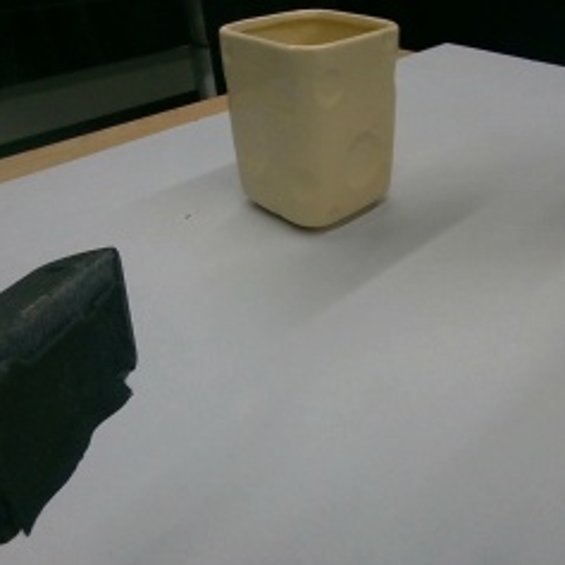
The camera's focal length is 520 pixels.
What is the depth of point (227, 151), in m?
0.43
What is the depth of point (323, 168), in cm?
29.2
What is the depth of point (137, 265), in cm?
29.8
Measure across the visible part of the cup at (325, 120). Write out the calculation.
Physical size: about 9.8 cm
Edge pixels: (230, 120), (394, 120)
Size in pixels = 394 - 230 = 164 px
